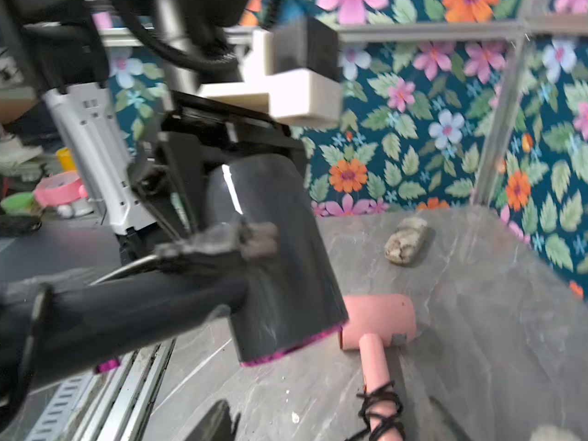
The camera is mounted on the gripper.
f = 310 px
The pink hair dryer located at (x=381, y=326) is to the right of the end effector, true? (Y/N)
Y

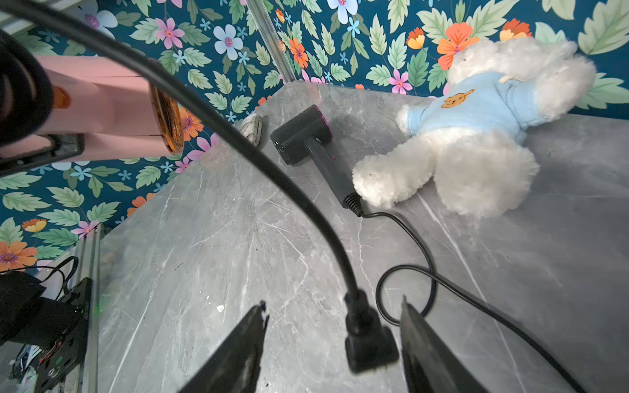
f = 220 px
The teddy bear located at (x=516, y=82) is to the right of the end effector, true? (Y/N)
Y

